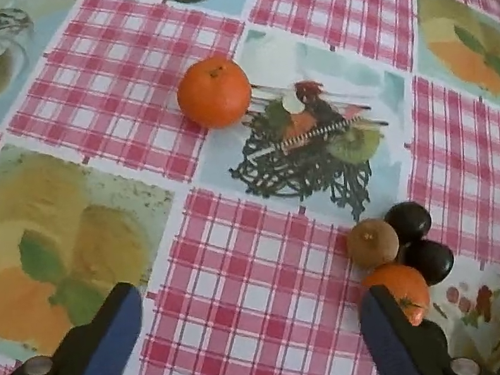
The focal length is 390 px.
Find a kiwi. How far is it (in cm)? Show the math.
Pixel: (371, 243)
Edges: (372, 219), (372, 269)
Span in pixels = 269 − 219 = 50 px
Physical span ≈ 2.5 cm
Depth = focal length × physical span ÷ span in pixels = 390 × 2.5 ÷ 50 = 19.5 cm
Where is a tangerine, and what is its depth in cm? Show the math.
Pixel: (213, 92)
Edges: (185, 72), (245, 112)
Span in pixels = √((245 − 185)² + (112 − 72)²) = 72 px
Physical span ≈ 3.8 cm
Depth = focal length × physical span ÷ span in pixels = 390 × 3.8 ÷ 72 = 20.6 cm
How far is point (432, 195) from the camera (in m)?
0.219
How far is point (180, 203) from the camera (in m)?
0.201
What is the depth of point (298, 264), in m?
0.196
